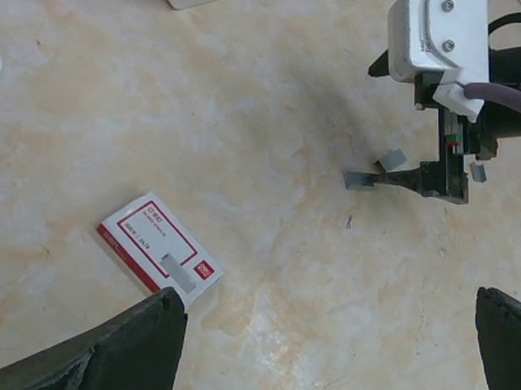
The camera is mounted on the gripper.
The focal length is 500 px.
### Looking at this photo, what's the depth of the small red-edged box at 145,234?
29.0 centimeters

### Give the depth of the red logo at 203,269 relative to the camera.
30.1 centimeters

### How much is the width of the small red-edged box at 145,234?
4.0 centimeters

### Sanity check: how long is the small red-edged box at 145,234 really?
6.7 centimeters

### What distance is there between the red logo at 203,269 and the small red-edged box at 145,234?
4.0 centimeters

